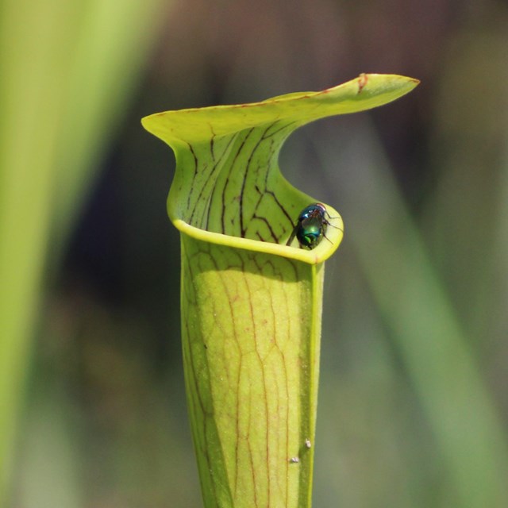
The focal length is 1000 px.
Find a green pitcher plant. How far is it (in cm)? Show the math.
Position in the image: (253, 286)
Edges: (247, 506), (259, 102)
Size in the image = sqrt((259 - 247)^2 + (506 - 102)^2) = 404 px
Actual size ≈ 6.9 cm
Distance = focal length * actual size / size in the image = 1000 * 6.9 / 404 = 17.1 cm
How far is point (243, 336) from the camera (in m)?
0.169
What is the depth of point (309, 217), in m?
0.188
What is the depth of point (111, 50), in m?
0.152
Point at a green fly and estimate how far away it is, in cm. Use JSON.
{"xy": [311, 226], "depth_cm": 18.7}
